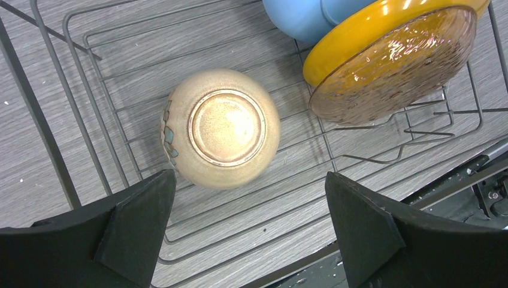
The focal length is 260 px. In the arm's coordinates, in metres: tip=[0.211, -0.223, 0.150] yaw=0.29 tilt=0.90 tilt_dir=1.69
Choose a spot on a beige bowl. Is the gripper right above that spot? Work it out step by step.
Beige bowl: pixel (221, 122)
Spot straight below the gripper: (235, 169)
Gap right in the image ≈ -0.011 m
Gap up in the image ≈ 0.036 m
Image right, in the arm's axes = (cos(yaw), sin(yaw)) = (cos(0.29), sin(0.29)) = (0.958, 0.286)
Image up, in the arm's axes = (-sin(yaw), cos(yaw)) = (-0.286, 0.958)
Move = gap right × image right + gap up × image up = -0.011 × (0.958, 0.286) + 0.036 × (-0.286, 0.958) = (-0.021, 0.031) m
Goal = tip + move = (0.211, -0.223) + (-0.021, 0.031) = (0.190, -0.192) m
Length of the move = √((-0.021)² + 0.031²) = 0.037 m
Lined up (within 0.02 m)? 0.037 ≥ 0.02, so no
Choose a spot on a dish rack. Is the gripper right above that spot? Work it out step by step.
Dish rack: pixel (311, 155)
Spot straight below the gripper: (235, 169)
Gap right in the image ≈ 0.103 m
Gap up in the image ≈ 0.008 m
Image right, in the arm's axes = (cos(yaw), sin(yaw)) = (cos(0.29), sin(0.29)) = (0.958, 0.286)
Image up, in the arm's axes = (-sin(yaw), cos(yaw)) = (-0.286, 0.958)
Move = gap right × image right + gap up × image up = 0.103 × (0.958, 0.286) + 0.008 × (-0.286, 0.958) = (0.096, 0.037) m
Goal = tip + move = (0.211, -0.223) + (0.096, 0.037) = (0.307, -0.186) m
Length of the move = √(0.096² + 0.037²) = 0.103 m
Lined up (within 0.02 m)? 0.103 ≥ 0.02, so no
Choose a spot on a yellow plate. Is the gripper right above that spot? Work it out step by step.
Yellow plate: pixel (387, 13)
Spot straight below the gripper: (235, 169)
Gap right in the image ≈ 0.097 m
Gap up in the image ≈ 0.110 m
Image right, in the arm's axes = (cos(yaw), sin(yaw)) = (cos(0.29), sin(0.29)) = (0.958, 0.286)
Image up, in the arm's axes = (-sin(yaw), cos(yaw)) = (-0.286, 0.958)
Move = gap right × image right + gap up × image up = 0.097 × (0.958, 0.286) + 0.110 × (-0.286, 0.958) = (0.061, 0.133) m
Goal = tip + move = (0.211, -0.223) + (0.061, 0.133) = (0.272, -0.090) m
Length of the move = √(0.061² + 0.133²) = 0.146 m
Lined up (within 0.02 m)? 0.146 ≥ 0.02, so no
